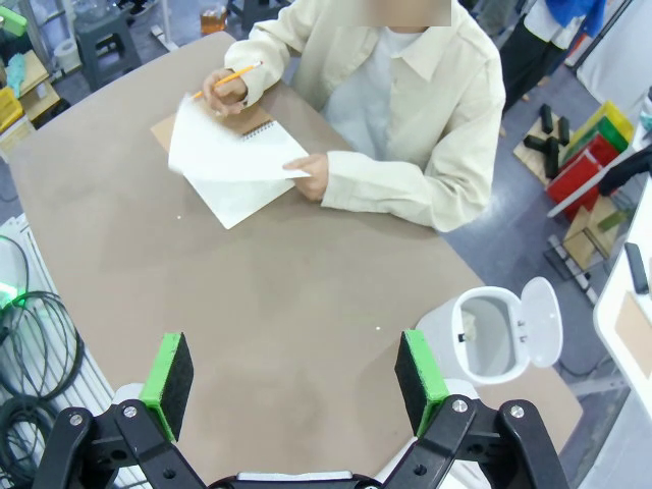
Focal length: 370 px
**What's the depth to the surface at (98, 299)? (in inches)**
about 19.9 in

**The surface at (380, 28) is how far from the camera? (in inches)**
about 21.5 in

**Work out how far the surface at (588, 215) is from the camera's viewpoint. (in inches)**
about 66.9 in

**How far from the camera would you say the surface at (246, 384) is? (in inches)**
about 19.9 in

